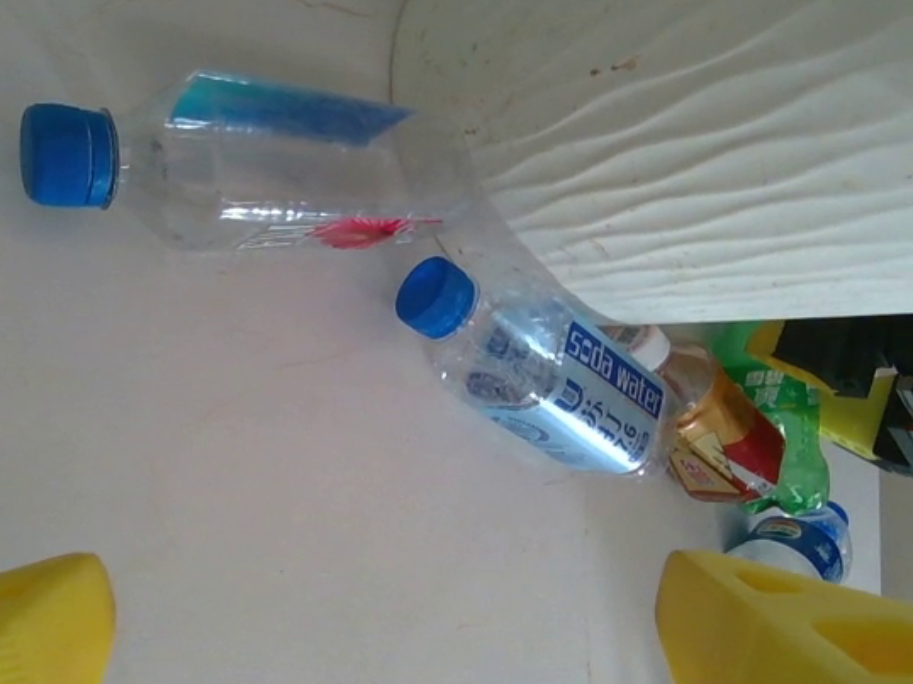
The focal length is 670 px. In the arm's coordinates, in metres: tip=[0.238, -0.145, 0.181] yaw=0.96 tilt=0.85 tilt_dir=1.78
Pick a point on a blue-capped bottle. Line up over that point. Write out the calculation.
Blue-capped bottle: pixel (516, 352)
Spot straight below the gripper: (85, 497)
Gap right in the image ≈ 0.158 m
Gap up in the image ≈ 0.053 m
Image right, in the arm's axes = (cos(yaw), sin(yaw)) = (cos(0.96), sin(0.96)) = (0.574, 0.819)
Image up, in the arm's axes = (-sin(yaw), cos(yaw)) = (-0.819, 0.574)
Move = gap right × image right + gap up × image up = 0.158 × (0.574, 0.819) + 0.053 × (-0.819, 0.574) = (0.047, 0.160) m
Goal = tip + move = (0.238, -0.145) + (0.047, 0.160) = (0.285, 0.015) m
Distance to move = √(0.047² + 0.160²) = 0.167 m
Lined up already (within 0.02 m)? 0.167 ≥ 0.02, so no
